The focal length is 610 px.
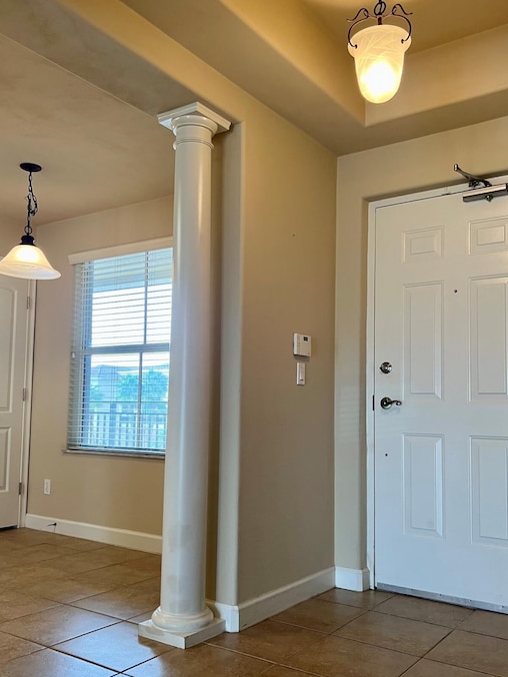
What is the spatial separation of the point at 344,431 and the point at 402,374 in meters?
0.44

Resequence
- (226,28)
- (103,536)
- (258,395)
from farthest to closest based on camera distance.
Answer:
(103,536) → (258,395) → (226,28)

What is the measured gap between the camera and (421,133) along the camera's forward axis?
316cm

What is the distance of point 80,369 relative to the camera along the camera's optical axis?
15.3 feet

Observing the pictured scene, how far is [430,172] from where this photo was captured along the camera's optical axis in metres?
3.17

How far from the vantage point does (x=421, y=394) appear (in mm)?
3137

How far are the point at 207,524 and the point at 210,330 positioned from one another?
867mm

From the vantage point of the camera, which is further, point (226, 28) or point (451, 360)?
point (451, 360)

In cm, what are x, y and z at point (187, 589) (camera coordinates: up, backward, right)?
(-104, -247, -28)

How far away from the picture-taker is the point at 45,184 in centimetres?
411

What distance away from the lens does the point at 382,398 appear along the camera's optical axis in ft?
10.7

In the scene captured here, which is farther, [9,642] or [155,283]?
[155,283]

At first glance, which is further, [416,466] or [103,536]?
[103,536]

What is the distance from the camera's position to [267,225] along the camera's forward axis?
2.88 metres

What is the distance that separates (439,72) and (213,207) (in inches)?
48.8

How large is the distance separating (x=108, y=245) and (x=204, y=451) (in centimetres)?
249

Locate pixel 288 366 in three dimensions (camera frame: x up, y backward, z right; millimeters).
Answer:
(-142, -2976, 169)

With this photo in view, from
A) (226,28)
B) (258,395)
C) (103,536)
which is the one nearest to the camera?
(226,28)

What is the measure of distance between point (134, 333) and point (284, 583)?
2191 mm

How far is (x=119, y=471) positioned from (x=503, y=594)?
259 centimetres

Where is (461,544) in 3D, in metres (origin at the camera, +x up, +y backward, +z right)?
(-1.01, -2.93, 1.02)

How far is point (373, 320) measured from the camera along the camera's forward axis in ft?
10.9

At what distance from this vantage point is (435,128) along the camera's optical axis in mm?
3102
